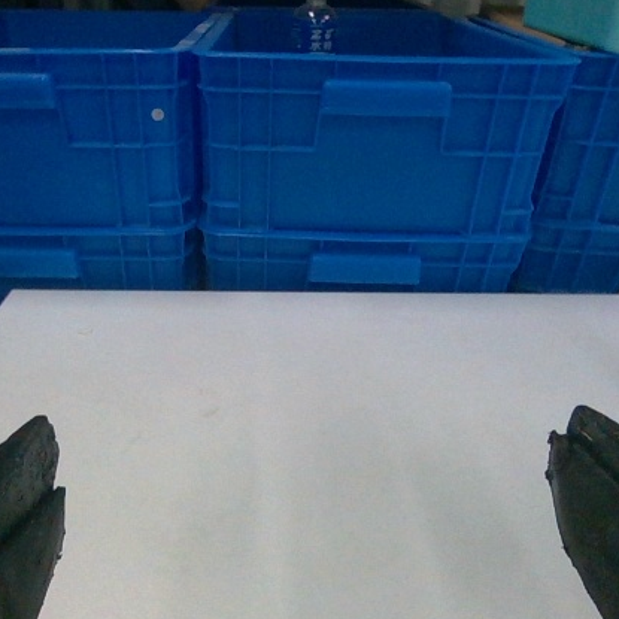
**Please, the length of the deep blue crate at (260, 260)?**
Measured along its longest side, the deep blue crate at (260, 260) is about 29.9 cm.

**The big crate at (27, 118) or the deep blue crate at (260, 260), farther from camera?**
Checking the big crate at (27, 118) against the deep blue crate at (260, 260), the farther from the camera turns out to be the deep blue crate.

